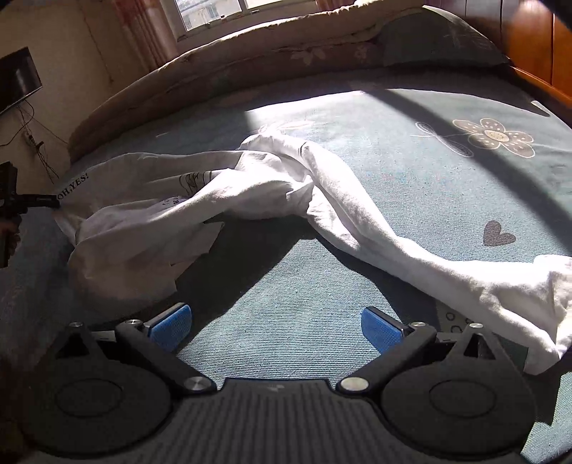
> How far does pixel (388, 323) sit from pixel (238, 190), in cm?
22.7
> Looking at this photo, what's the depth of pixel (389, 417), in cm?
4.4
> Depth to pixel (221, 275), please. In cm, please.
27.3
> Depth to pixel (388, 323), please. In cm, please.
10.5
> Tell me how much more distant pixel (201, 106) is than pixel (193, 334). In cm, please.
59.5
